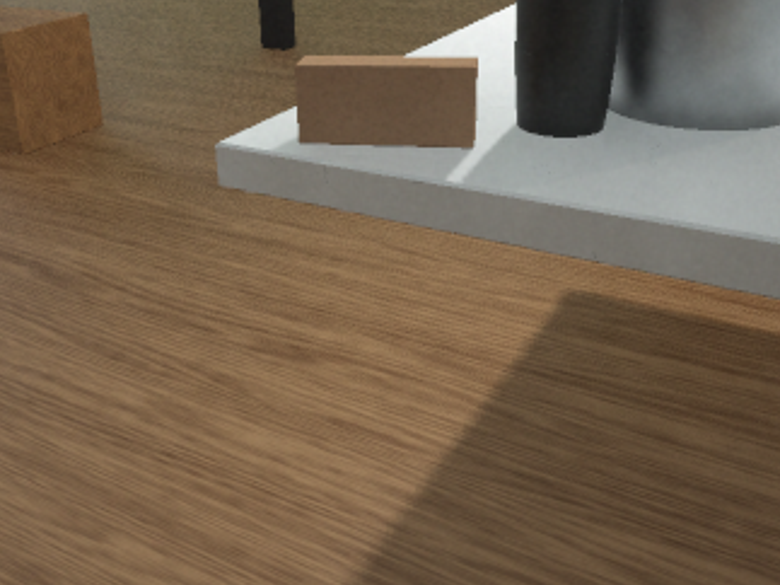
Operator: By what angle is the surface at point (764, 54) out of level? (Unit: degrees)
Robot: 86
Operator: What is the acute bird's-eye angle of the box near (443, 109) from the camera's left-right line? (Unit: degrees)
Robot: 8
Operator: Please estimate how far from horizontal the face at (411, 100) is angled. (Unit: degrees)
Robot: 90
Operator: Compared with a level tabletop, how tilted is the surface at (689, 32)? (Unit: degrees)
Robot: 88
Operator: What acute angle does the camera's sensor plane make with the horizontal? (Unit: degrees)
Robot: 62
